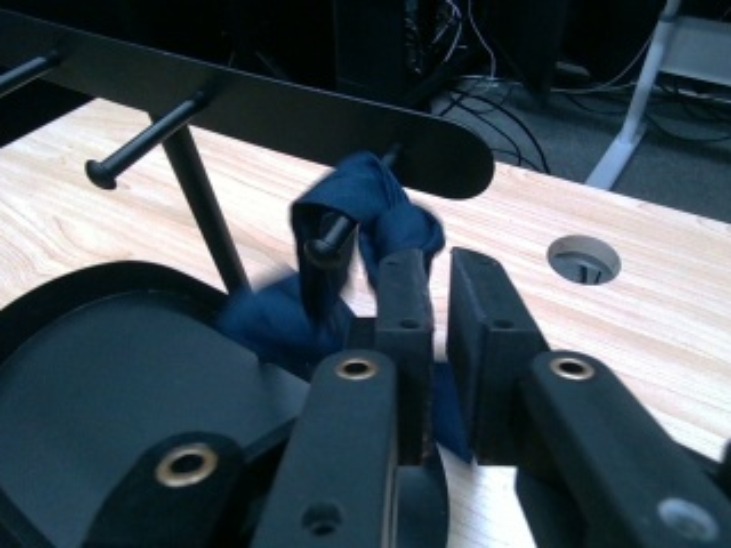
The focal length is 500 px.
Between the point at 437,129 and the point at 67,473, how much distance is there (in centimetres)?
26.6

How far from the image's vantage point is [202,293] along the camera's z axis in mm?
321

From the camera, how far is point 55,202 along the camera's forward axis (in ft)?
1.458

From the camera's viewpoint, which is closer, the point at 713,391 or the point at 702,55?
the point at 713,391

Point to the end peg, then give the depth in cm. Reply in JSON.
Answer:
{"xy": [327, 245], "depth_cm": 9.2}

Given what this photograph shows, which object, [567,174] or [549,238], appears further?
[567,174]

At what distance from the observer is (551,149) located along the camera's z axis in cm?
152.1

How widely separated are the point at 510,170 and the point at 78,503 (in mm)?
373

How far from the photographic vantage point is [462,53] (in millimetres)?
1748

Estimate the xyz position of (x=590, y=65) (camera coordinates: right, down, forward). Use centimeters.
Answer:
(82.8, -76.9, 176.9)

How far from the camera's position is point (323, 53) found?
139.0 centimetres

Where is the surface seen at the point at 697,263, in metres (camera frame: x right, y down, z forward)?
(0.228, -0.007, 0.326)

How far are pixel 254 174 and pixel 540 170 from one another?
3.943 feet

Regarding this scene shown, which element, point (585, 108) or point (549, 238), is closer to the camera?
point (549, 238)

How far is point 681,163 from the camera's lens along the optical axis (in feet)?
4.659

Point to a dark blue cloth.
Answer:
(368,215)

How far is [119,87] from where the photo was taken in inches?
6.76

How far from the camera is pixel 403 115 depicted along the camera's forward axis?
0.123m

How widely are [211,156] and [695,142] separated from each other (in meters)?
1.582
